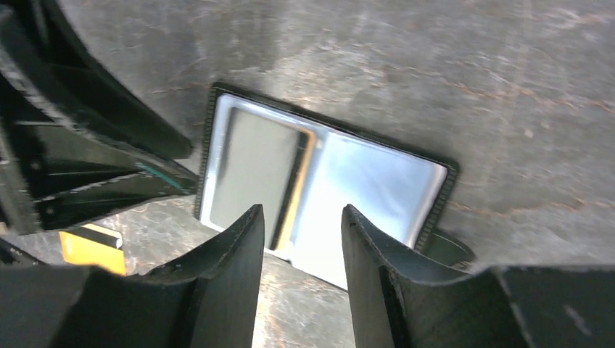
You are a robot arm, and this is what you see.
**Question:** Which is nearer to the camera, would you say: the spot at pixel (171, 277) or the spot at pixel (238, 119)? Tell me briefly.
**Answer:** The spot at pixel (171, 277), by the look of it.

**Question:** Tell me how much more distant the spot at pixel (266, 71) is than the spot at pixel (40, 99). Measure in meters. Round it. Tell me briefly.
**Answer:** Around 0.08 metres deeper.

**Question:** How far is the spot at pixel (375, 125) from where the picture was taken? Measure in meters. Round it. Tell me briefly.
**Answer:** It's 0.18 metres away.

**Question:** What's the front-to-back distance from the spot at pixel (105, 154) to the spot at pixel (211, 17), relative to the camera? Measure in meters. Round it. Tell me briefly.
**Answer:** About 0.04 metres further away.

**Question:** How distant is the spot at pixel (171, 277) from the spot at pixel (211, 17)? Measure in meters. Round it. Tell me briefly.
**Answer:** Just about 0.18 metres.

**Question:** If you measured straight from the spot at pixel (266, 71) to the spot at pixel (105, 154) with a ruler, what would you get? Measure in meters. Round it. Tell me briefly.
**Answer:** It's about 0.10 metres.

